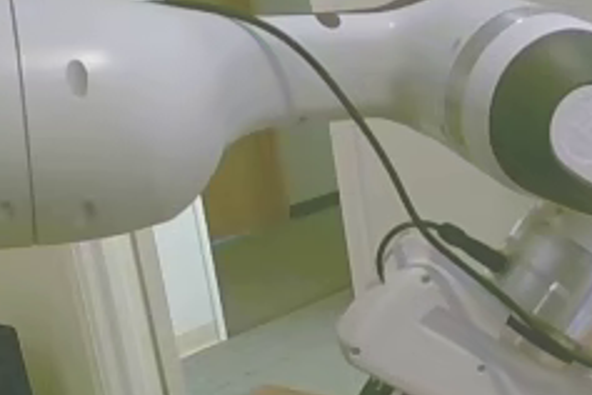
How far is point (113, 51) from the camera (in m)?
0.392
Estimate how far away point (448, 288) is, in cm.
54.8
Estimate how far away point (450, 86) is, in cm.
51.4
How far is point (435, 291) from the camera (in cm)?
54.7
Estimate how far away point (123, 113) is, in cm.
39.2
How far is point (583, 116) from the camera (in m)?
0.481
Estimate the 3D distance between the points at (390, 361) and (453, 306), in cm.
4.7
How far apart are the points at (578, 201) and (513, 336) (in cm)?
10.0
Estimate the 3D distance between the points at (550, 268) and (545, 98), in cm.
10.9
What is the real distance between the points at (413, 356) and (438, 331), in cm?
2.0
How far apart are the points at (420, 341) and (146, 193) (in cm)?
19.7
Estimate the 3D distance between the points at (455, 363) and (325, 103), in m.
0.166
